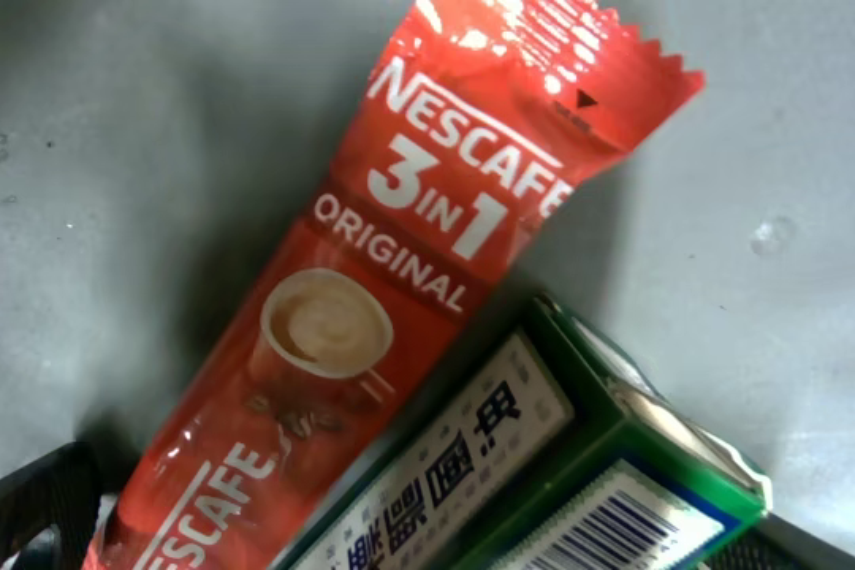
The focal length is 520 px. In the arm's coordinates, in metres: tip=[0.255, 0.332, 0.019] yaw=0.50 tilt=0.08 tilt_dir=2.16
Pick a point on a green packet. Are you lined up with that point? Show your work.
Green packet: at (556, 475)
Going straight down, the gripper lands at: (351, 468)
Error right in the image ~ 0.025 m
Error up in the image ~ 0.023 m
Image right, in the arm's axes = (cos(yaw), sin(yaw)) = (cos(0.50), sin(0.50)) = (0.878, 0.479)
Image up, in the arm's axes = (-sin(yaw), cos(yaw)) = (-0.479, 0.878)
Move = error right * image right + error up * image up = 0.025 * (0.878, 0.479) + 0.023 * (-0.479, 0.878) = (0.011, 0.032) m
New position = tip + move = (0.255, 0.332) + (0.011, 0.032) = (0.266, 0.364) m
Length of the move = sqrt(0.011**2 + 0.032**2) = 0.034 m
Lined up (within 0.02 m)? 0.034 >= 0.02, so no
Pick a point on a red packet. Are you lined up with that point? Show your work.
Red packet: at (521, 92)
Going straight down, the gripper lands at: (351, 468)
Error right in the image ~ 0.021 m
Error up in the image ~ 0.066 m
Image right, in the arm's axes = (cos(yaw), sin(yaw)) = (cos(0.50), sin(0.50)) = (0.878, 0.479)
Image up, in the arm's axes = (-sin(yaw), cos(yaw)) = (-0.479, 0.878)
Move = error right * image right + error up * image up = 0.021 * (0.878, 0.479) + 0.066 * (-0.479, 0.878) = (-0.013, 0.068) m
New position = tip + move = (0.255, 0.332) + (-0.013, 0.068) = (0.242, 0.400) m
Length of the move = sqrt((-0.013)**2 + 0.068**2) = 0.069 m
Lined up (within 0.02 m)? 0.069 >= 0.02, so no
